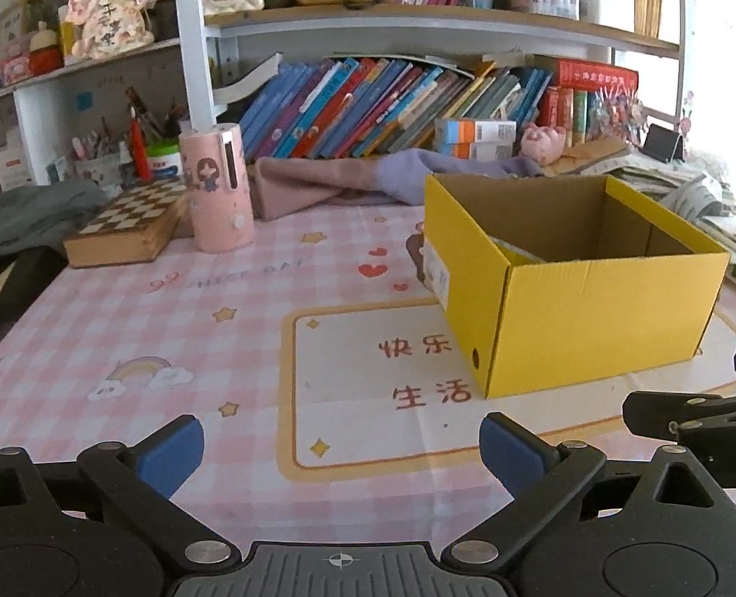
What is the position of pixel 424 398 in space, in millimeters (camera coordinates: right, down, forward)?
(46, 81, 360)

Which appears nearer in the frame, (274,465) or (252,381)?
(274,465)

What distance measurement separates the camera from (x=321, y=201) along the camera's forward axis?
2.462ft

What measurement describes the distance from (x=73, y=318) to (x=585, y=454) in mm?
553

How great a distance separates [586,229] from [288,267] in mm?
380

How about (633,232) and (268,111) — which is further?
(268,111)

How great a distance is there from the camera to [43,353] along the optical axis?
40.9 cm

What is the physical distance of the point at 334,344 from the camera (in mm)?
423

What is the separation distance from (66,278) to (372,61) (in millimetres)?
639

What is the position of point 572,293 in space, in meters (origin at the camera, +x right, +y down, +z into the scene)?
(0.150, -0.004, 0.310)

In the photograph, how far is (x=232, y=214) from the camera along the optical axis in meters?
0.581

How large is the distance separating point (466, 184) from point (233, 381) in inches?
12.50

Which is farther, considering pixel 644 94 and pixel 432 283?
pixel 644 94

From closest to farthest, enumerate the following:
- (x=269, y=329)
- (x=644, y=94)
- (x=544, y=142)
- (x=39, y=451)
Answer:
(x=39, y=451) < (x=269, y=329) < (x=544, y=142) < (x=644, y=94)

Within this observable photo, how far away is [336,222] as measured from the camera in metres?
0.676

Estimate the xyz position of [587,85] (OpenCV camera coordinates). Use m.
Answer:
(0.473, -0.454, 0.815)

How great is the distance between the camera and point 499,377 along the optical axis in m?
0.345

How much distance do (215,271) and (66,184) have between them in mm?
414

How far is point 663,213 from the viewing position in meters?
0.406

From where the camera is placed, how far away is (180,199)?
0.676m

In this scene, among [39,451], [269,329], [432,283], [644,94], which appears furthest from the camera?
[644,94]

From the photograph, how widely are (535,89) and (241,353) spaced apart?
0.772 meters

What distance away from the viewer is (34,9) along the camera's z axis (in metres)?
0.650
